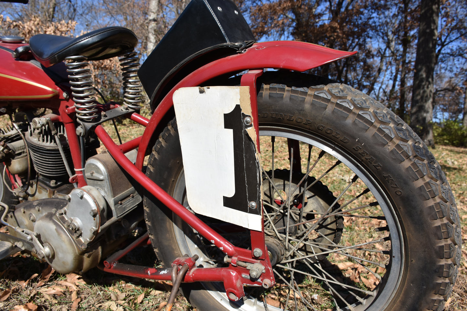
I'd like to know which is nearer the camera: the metal data plate at <219, 153> or the engine crankcase.
metal data plate
ok so pixel <25, 266> and pixel <56, 86>, which one is further away from the camera in this shot
pixel <25, 266>
How far does pixel <214, 38> lie from the point of view of this shot in centimeters? Digits only.
69.8
How far would I have to move to get from the chrome spring coil at <82, 88> to pixel <314, 59> in a straight line in centimeters? Digits only.
52.4
Say the depth of the black leather seat. Answer in centimeters. Digits only.
76.3
How far away does the chrome spring coil at <82, 88> sit from the point where this was shot in centimeters? Digits only.
80.8
What is the direct line distance between the black leather seat at <82, 45> and the metal data plate at <219, 153> in centimeters? Digits only.
38.8
